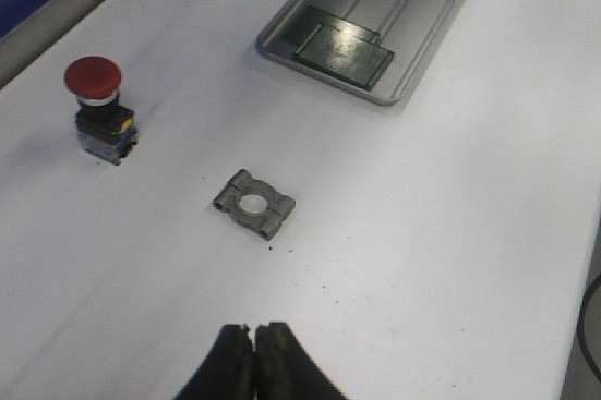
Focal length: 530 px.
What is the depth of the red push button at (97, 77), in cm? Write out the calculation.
True size ≈ 3.7 cm
Endpoints: (64, 77), (121, 77)
Apparent size = 121 - 64 = 57 px
Distance from the camera = focal length · true size / apparent size = 530 · 3.7 / 57 = 34.4 cm
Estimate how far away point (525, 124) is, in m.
0.47
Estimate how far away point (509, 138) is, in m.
0.46
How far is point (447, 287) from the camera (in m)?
0.38
